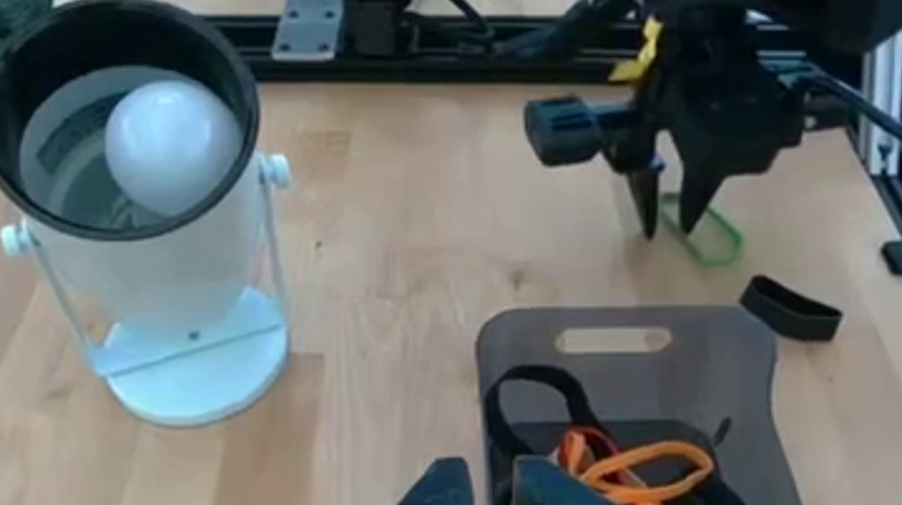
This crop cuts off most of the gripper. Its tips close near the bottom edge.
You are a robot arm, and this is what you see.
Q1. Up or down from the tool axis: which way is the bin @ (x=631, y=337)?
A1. Down.

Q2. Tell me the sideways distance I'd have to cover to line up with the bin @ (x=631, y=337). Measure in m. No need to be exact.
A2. 0.10 m right.

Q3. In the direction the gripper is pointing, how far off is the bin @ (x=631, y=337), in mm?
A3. 277 mm.

